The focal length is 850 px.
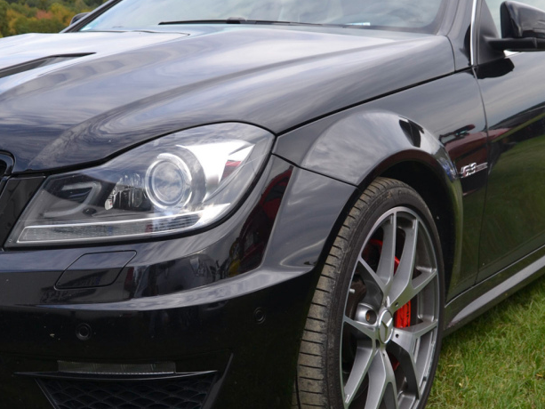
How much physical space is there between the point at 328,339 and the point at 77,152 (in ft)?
2.21

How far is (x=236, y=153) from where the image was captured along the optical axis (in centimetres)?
173

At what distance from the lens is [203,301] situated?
1.60 m

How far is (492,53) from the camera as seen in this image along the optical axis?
2738mm

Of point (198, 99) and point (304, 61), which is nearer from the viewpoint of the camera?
point (198, 99)

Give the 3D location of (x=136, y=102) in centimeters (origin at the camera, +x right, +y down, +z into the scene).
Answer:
(-30, -22, 185)

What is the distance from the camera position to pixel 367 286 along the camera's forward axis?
2.09 metres

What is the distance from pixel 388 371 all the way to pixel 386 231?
35cm

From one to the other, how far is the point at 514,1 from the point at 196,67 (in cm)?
148

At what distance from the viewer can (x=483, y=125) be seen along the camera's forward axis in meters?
2.54

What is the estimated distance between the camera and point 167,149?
170cm

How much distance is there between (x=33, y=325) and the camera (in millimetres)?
1595

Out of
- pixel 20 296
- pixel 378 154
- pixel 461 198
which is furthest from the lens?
pixel 461 198

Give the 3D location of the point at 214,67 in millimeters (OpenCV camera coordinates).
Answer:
(-146, -344, 2119)

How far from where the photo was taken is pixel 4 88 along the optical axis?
1989 mm

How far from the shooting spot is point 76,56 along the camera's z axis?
2.30 m

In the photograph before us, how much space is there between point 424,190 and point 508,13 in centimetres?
78

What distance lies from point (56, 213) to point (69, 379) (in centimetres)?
33

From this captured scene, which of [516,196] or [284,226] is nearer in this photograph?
[284,226]

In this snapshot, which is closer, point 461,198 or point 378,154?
point 378,154

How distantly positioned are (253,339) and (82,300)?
0.35 m

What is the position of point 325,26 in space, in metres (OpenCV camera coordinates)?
(0.17, -0.58, 2.80)

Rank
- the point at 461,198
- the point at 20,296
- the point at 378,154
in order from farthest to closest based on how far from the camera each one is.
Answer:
the point at 461,198
the point at 378,154
the point at 20,296
